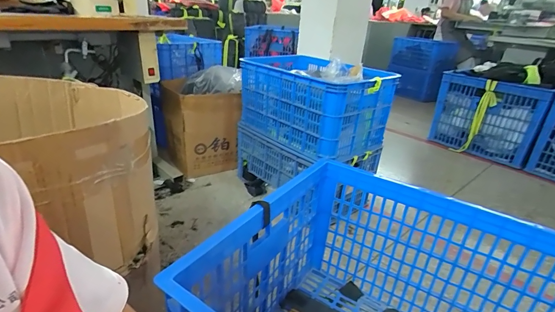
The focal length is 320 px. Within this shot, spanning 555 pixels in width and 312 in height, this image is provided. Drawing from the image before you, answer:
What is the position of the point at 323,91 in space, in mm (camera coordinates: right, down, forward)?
(158, -219, 1108)

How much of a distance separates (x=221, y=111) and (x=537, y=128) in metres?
1.76

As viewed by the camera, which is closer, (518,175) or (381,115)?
(381,115)

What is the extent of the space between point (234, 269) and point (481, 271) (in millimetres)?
606

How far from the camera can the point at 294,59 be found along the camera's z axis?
166.2 cm

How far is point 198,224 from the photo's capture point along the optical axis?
1268 mm

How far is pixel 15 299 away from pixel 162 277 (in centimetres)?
34.4

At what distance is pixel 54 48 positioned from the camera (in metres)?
1.23

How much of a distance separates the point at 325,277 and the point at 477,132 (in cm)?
156.6

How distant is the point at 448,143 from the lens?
2181 millimetres

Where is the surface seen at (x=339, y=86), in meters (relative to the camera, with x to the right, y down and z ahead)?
(0.202, -0.227, 1.064)

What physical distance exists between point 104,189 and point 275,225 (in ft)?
1.33

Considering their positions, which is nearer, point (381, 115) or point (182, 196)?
point (381, 115)

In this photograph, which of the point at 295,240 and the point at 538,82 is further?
the point at 538,82

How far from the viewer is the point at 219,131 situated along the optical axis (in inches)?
60.91

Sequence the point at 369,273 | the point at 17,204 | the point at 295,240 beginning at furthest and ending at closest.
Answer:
the point at 369,273 → the point at 295,240 → the point at 17,204

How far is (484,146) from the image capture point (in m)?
2.02

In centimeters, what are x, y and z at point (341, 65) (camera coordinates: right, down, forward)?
(26.8, -38.2, 136.9)

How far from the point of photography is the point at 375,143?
135.0 cm

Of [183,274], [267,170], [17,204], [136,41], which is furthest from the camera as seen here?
[267,170]

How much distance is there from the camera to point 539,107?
1794 mm

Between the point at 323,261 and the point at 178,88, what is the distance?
3.789ft

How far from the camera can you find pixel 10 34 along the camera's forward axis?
0.99 meters
